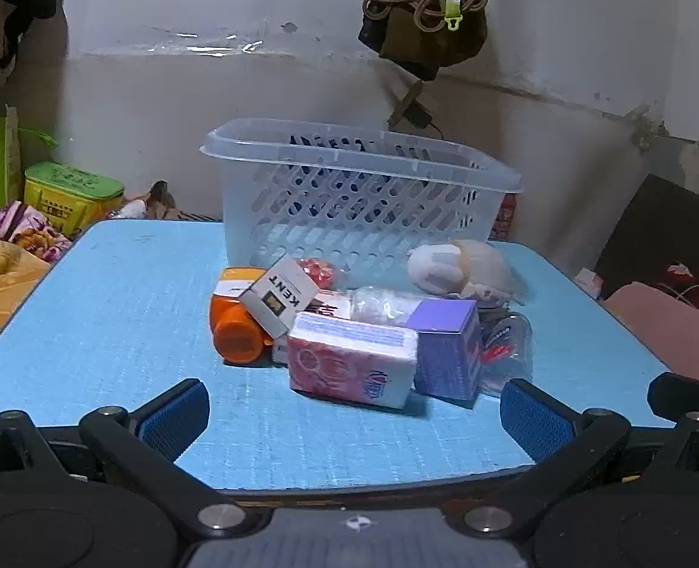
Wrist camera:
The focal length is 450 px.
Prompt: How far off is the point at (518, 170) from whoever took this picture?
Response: 119.7 centimetres

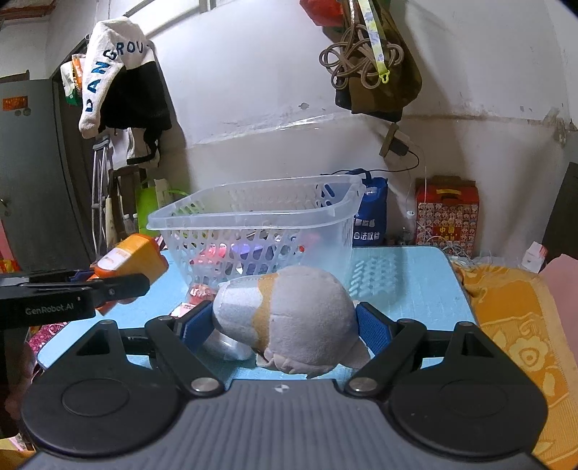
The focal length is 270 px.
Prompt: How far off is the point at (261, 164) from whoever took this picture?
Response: 110.3 centimetres

